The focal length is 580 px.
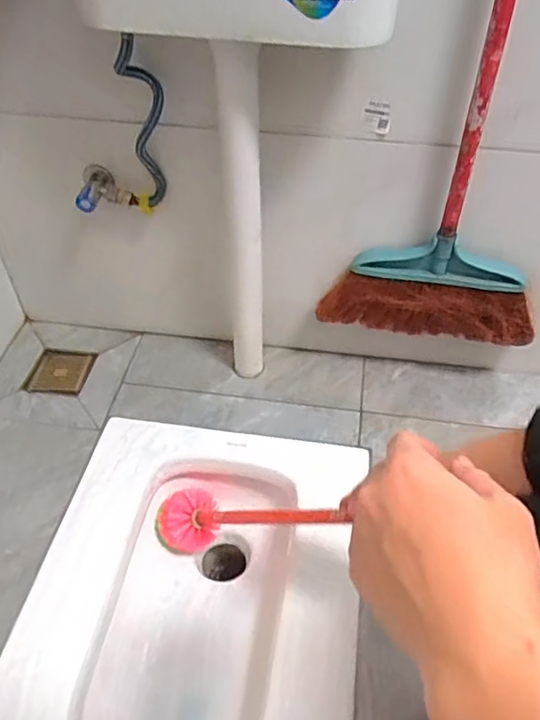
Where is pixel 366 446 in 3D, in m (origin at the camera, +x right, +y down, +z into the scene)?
(0.149, 0.133, 0.883)

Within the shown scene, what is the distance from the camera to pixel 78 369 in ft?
3.31

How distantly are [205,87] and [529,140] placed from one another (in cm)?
40.2

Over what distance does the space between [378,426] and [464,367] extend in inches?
7.99

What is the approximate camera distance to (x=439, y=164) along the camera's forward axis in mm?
761

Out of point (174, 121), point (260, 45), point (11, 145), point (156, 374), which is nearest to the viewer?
point (260, 45)

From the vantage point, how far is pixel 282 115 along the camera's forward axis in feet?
2.30

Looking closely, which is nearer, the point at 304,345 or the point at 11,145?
the point at 11,145

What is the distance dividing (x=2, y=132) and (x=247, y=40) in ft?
1.42

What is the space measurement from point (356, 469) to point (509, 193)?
440mm

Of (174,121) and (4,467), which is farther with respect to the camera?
(4,467)

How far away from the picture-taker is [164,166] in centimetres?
81.5

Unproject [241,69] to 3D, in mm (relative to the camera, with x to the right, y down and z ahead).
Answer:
(-30, -313, 614)

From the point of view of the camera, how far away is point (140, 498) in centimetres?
83.7

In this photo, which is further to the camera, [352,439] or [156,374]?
[156,374]

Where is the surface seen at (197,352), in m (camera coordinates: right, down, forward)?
(-0.127, -0.013, 1.019)

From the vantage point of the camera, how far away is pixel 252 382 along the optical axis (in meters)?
0.96

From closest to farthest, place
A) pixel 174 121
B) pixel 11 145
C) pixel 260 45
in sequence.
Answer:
pixel 260 45 → pixel 174 121 → pixel 11 145

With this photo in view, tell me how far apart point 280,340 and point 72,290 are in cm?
37.3

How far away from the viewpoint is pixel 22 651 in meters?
0.68

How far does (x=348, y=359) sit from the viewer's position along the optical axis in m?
1.00

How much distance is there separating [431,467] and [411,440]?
0.02 metres

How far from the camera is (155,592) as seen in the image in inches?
34.73
